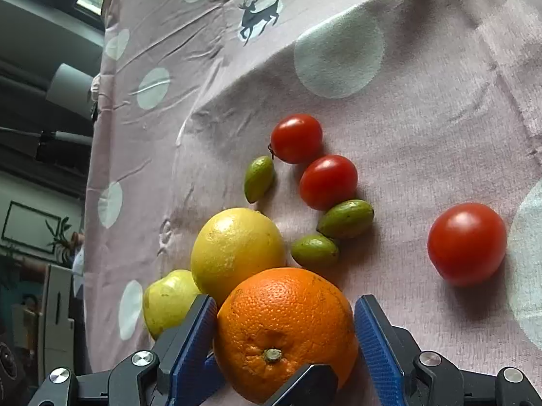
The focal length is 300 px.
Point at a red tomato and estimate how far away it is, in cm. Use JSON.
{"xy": [467, 238], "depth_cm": 9.0}
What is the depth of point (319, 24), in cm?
17.7
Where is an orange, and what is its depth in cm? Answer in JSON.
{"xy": [286, 319], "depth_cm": 10.5}
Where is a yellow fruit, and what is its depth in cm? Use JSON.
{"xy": [239, 242], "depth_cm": 14.7}
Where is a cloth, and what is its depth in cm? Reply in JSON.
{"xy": [445, 32], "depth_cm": 12.9}
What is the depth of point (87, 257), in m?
0.40
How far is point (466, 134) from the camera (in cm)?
11.8
